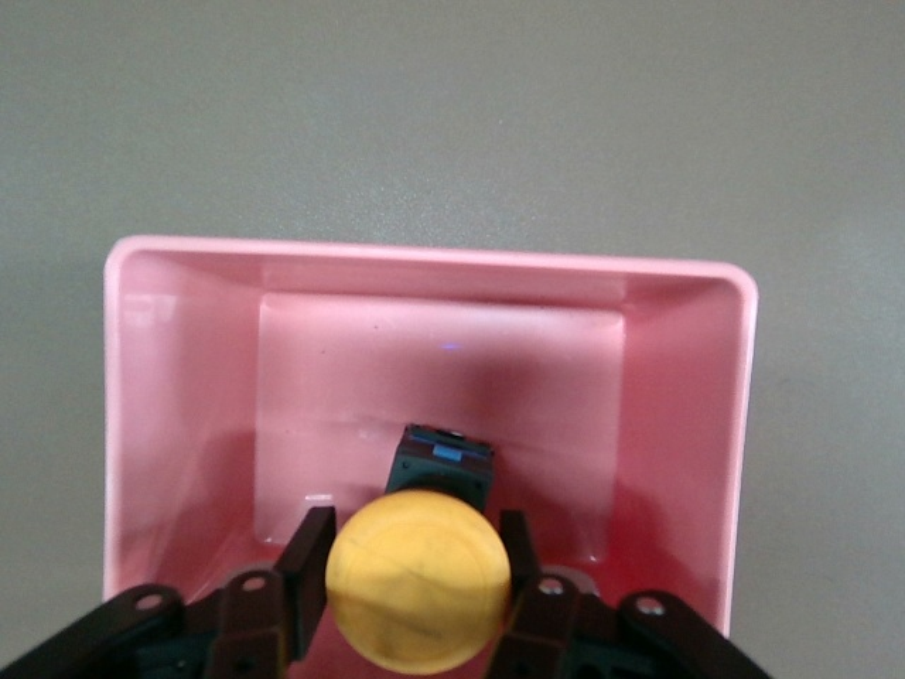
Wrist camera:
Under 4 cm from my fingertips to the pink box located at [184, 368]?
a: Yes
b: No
b
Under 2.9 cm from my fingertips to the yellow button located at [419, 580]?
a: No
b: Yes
a
